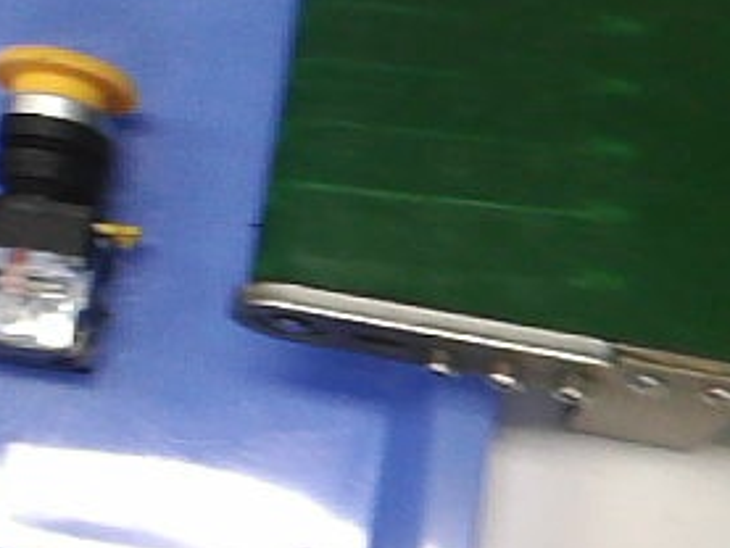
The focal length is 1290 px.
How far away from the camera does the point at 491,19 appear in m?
0.298

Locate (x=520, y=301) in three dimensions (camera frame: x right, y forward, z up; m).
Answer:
(0.033, 0.275, -0.006)

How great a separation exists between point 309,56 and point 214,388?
0.093 m

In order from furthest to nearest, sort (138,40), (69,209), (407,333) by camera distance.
1. (138,40)
2. (69,209)
3. (407,333)

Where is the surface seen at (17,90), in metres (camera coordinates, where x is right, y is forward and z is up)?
(-0.088, 0.328, 0.046)

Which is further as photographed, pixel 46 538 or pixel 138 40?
pixel 138 40

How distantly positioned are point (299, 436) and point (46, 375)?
6.8 cm

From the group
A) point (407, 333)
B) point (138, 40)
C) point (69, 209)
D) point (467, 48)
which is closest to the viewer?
point (407, 333)

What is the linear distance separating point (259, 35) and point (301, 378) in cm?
10.1

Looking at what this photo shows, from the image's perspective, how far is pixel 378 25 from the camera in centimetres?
29.8

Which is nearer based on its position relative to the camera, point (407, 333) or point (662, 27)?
point (407, 333)

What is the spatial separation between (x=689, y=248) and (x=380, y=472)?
0.328 ft

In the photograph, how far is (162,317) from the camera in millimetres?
342

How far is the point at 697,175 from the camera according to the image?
0.935 ft

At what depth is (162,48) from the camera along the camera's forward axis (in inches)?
14.43

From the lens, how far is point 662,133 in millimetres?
288

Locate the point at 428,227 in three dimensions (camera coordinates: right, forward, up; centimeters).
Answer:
(1.4, 28.0, 1.0)

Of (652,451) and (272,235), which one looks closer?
(272,235)

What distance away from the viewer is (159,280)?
1.131 feet

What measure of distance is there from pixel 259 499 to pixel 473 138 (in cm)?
10.8

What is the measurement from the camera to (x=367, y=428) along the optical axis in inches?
13.12

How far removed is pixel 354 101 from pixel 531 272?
56mm

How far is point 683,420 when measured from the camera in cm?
30.4
